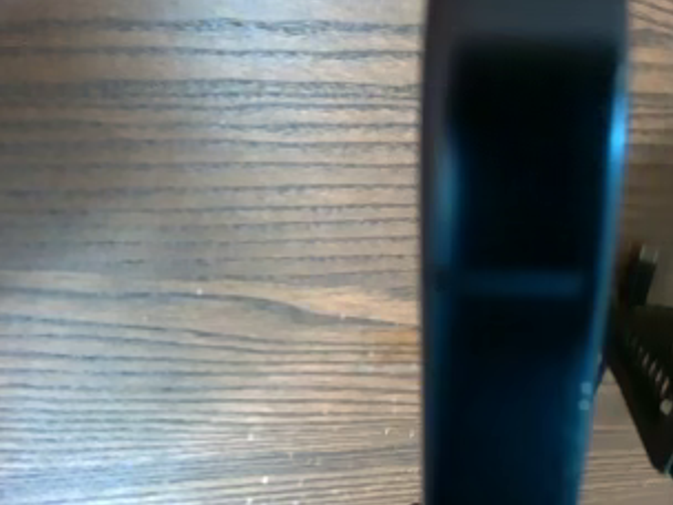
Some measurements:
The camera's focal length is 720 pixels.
Determine the distance from the surface at 78,160 to the surface at 178,492. In centimetres, please.
Answer: approx 13.0 centimeters
Determine the distance from the surface at 640,233 to the surface at 297,260. In centimetres, please.
Answer: approx 16.2 centimeters
Determine the distance from the surface at 129,428 to the surface at 412,331. In centimetres, please.
Answer: approx 11.1 centimeters
nearer the camera? the surface at 640,233 or the surface at 264,165
Answer: Closer: the surface at 264,165
Of the two, the surface at 78,160 and the surface at 412,331, which is closest to the camera?
Answer: The surface at 78,160 is nearer the lens.
What depth would a depth sensor at the camera report for the surface at 297,260 in centimetres?
Answer: 26.6 centimeters.
Checking: how far is the surface at 129,428 from my camera right now in centimetres?
Answer: The camera is 26.7 centimeters from the surface at 129,428.
